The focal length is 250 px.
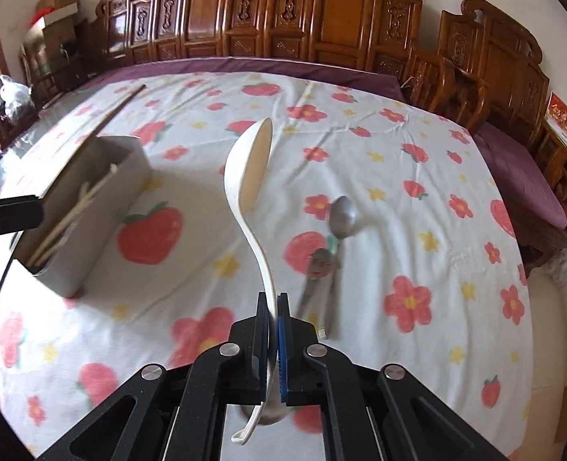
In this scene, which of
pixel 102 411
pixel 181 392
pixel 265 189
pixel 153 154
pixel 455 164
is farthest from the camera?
pixel 455 164

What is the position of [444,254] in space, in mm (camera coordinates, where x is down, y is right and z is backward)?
(25, 183, -239)

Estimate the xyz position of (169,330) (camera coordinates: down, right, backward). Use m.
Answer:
(0.083, -0.095, -0.181)

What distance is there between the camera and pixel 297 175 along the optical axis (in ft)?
0.972

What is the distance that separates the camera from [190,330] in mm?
183

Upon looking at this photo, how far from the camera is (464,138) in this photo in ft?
1.379

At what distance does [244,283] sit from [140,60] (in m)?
1.651

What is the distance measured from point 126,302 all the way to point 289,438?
18.4 centimetres

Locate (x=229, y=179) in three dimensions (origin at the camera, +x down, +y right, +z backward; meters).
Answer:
(-0.026, -0.027, -0.122)

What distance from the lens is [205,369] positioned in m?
0.065

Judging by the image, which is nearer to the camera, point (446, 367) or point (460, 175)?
point (446, 367)

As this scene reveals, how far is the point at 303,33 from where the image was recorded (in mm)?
874

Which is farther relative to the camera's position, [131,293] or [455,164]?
[455,164]

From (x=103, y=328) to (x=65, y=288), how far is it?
0.061 metres

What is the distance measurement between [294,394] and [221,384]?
2.2cm

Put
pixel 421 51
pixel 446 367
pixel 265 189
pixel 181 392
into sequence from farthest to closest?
pixel 421 51 > pixel 265 189 > pixel 446 367 > pixel 181 392

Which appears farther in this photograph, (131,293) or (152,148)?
(152,148)

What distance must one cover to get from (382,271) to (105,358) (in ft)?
0.893

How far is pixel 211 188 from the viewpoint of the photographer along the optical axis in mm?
279

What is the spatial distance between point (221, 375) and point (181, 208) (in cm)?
22.7

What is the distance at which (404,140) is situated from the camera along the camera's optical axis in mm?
369

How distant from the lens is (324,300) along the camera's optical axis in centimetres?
20.6

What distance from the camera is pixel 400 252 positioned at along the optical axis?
0.238 metres
